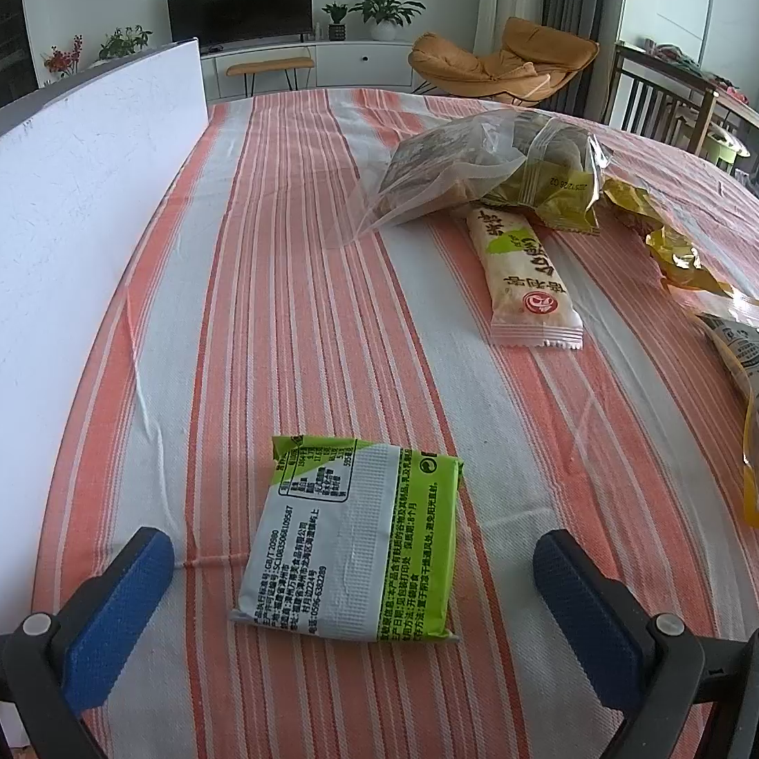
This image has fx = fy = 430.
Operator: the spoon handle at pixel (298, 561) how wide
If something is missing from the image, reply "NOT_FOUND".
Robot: NOT_FOUND
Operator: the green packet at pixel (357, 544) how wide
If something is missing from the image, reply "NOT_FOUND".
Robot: About 4.8 centimetres across.
